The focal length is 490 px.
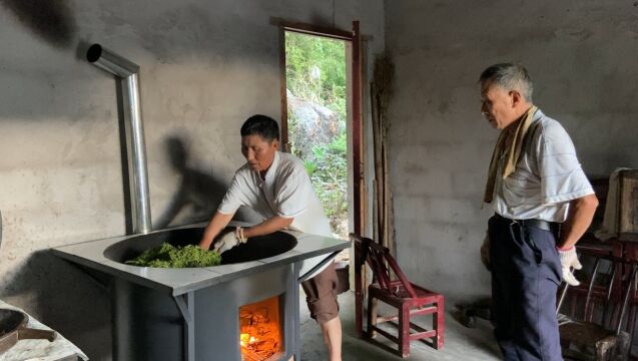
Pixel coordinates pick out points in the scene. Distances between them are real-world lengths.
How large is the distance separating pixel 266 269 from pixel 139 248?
0.85 m

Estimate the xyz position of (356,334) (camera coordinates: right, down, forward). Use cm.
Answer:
(24, 101, 323)

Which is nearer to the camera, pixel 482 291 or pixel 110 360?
pixel 110 360

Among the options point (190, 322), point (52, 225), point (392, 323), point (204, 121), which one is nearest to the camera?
point (190, 322)

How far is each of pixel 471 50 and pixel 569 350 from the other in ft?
6.67

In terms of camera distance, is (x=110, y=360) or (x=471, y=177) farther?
(x=471, y=177)

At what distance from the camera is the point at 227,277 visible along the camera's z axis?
1.67 m

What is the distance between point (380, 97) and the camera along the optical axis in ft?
12.9

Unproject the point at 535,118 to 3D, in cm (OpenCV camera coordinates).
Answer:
(83, -24, 188)

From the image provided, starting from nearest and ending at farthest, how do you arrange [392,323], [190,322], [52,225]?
[190,322] → [52,225] → [392,323]

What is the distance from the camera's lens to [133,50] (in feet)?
8.13

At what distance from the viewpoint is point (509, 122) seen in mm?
1961

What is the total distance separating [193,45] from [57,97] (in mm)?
795

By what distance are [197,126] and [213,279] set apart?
1.36m

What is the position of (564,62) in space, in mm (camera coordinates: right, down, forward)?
(1540, -738, 3080)

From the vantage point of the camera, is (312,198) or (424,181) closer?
(312,198)

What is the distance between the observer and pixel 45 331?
1299 mm

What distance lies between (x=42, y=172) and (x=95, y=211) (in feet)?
1.00

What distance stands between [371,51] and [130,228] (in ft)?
7.66

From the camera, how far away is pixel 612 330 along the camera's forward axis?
103 inches

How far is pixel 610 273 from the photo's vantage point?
275 cm

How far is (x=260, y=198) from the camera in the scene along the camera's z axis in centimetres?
244

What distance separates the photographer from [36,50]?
215cm
